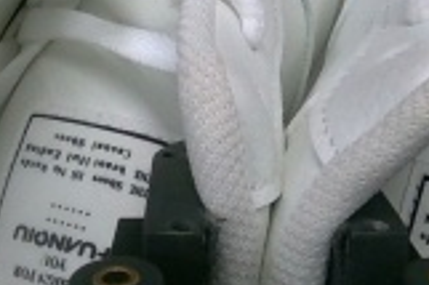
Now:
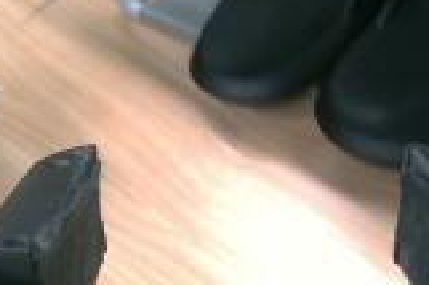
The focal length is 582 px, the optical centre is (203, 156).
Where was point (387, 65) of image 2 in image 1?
out of view
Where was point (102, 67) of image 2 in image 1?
out of view
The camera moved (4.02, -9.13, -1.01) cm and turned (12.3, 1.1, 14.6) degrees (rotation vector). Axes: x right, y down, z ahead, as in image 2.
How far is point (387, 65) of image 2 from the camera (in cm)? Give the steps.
Match in image 1: out of view, so can't triangulate
Depth: about 27.6 cm
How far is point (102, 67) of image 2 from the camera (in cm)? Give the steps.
Match in image 1: out of view, so can't triangulate
Depth: about 41.1 cm
